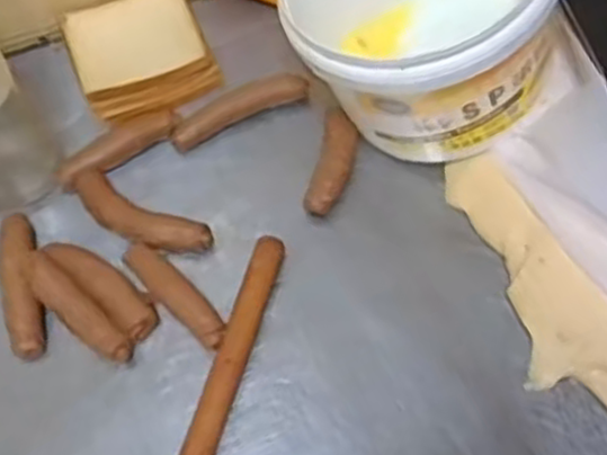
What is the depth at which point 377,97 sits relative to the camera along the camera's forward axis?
2.203 ft

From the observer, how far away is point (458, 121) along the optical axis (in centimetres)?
68.1

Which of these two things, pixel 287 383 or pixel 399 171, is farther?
pixel 399 171

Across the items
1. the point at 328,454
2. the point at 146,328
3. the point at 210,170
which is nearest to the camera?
the point at 328,454

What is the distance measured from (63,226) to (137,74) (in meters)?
0.16

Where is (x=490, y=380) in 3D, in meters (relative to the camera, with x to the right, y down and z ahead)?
(0.157, 0.128, 0.655)

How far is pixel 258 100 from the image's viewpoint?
0.81 metres

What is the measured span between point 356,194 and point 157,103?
22.4 centimetres

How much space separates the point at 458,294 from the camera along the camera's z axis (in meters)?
0.68

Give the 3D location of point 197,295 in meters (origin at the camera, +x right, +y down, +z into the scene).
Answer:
(-0.089, 0.059, 0.696)

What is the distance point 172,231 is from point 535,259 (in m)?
0.32

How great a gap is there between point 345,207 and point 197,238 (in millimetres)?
136

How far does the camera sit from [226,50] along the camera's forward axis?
90.9 cm

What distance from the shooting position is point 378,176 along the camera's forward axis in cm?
75.1

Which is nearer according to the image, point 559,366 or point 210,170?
point 559,366

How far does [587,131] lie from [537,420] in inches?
9.82

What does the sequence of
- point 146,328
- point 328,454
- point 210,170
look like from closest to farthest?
1. point 328,454
2. point 146,328
3. point 210,170

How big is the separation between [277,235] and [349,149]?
10.8 cm

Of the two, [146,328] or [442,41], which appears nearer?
[146,328]

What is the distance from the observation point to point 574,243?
25.92 inches

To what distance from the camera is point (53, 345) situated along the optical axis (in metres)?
0.71

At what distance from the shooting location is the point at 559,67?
0.74 metres

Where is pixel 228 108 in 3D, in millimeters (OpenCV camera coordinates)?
(-73, -117, 806)
